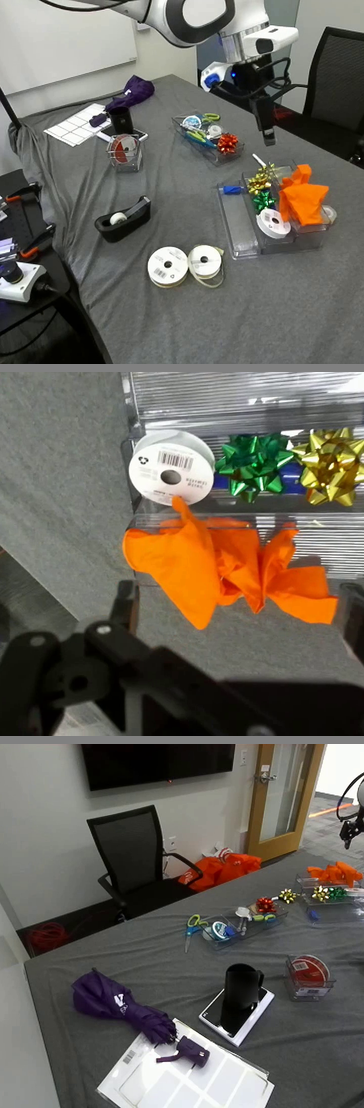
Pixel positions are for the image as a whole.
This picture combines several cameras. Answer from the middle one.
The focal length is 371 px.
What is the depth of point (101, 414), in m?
0.404
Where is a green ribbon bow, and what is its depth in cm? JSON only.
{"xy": [254, 463], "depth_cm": 33.0}
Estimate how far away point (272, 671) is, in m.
0.587
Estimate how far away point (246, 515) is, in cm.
35.7
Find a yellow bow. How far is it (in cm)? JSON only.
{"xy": [334, 468], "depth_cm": 31.5}
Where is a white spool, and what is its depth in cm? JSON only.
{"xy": [172, 473], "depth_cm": 35.3}
